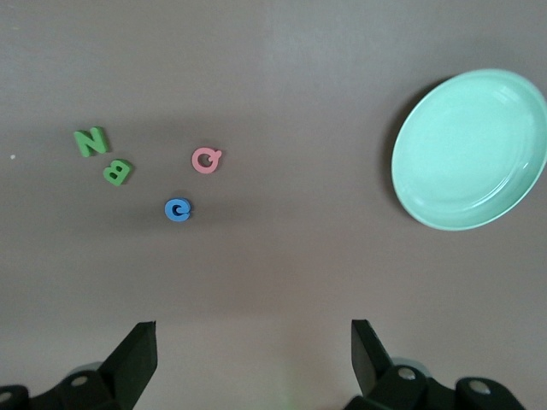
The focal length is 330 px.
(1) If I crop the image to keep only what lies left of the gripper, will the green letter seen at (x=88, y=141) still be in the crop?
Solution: Yes
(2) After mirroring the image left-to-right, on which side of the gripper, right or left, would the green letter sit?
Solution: Right
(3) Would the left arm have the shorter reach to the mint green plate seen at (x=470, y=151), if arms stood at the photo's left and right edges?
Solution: No
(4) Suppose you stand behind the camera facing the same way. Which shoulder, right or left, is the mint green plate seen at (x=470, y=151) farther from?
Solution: Left
